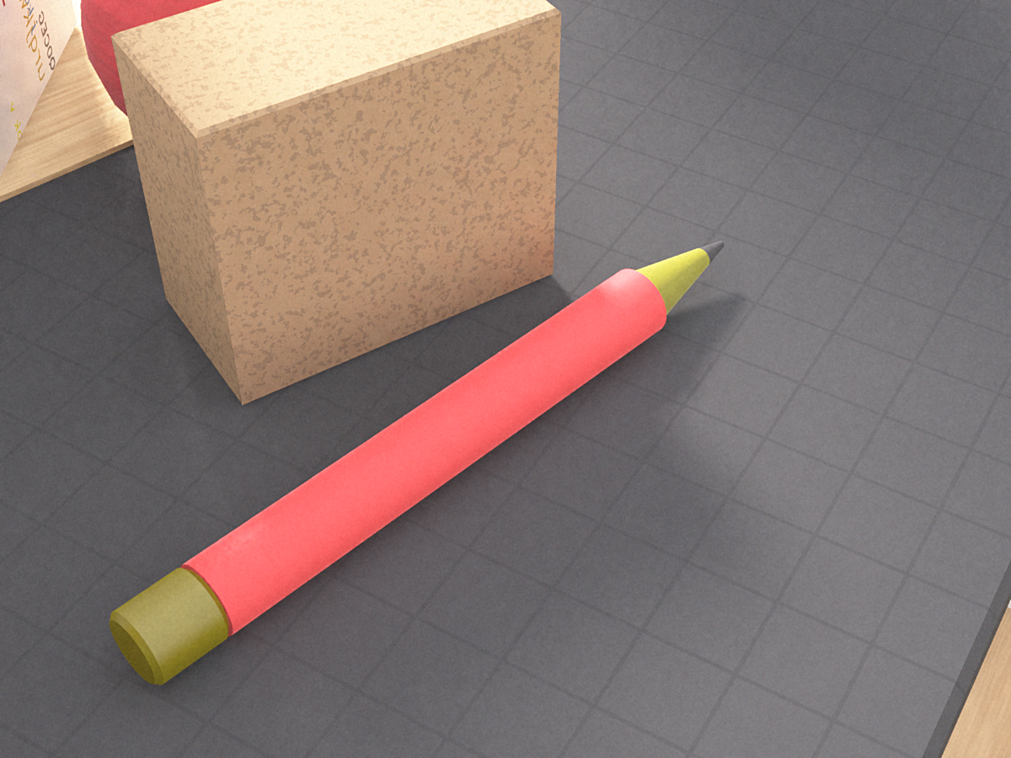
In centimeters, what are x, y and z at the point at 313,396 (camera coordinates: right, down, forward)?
(-3.7, 0.3, 28.9)

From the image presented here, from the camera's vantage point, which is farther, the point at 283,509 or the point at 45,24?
the point at 45,24

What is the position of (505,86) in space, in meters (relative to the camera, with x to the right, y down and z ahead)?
(0.000, -0.053, 0.273)

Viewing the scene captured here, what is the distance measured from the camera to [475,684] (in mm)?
242

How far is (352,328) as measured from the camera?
0.290 meters

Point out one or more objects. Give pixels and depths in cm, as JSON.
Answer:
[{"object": "marker", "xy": [393, 471], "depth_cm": 25.8}]

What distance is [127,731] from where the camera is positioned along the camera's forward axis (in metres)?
0.236

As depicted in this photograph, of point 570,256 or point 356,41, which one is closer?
point 356,41

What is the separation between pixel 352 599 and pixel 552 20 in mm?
108

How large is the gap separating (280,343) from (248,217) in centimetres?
3.1

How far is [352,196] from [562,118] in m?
0.099

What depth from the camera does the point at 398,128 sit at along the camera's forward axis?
0.265 metres

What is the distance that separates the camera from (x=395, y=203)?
0.904 feet

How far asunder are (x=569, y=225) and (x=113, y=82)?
0.100 metres

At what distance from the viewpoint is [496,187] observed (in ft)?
0.944

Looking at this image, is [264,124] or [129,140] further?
[129,140]

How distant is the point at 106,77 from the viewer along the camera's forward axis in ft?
1.032

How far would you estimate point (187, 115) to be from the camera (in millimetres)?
245
